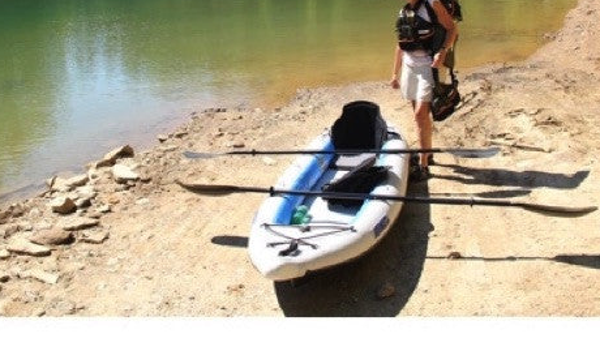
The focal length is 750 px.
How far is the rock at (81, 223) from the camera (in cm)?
670.3
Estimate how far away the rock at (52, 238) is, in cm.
646.9
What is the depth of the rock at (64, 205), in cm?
697.3
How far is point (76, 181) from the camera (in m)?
7.812
